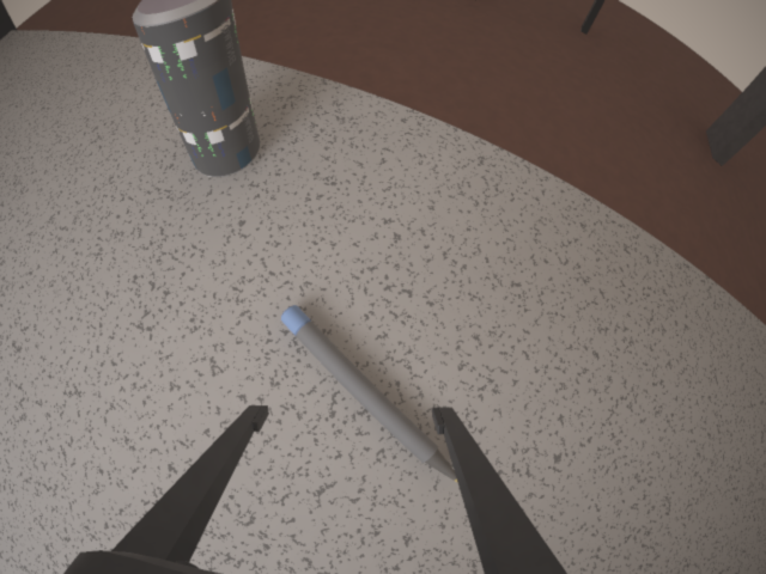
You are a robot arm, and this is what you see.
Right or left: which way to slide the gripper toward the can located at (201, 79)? left
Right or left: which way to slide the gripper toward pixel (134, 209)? left
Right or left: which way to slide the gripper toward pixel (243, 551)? left
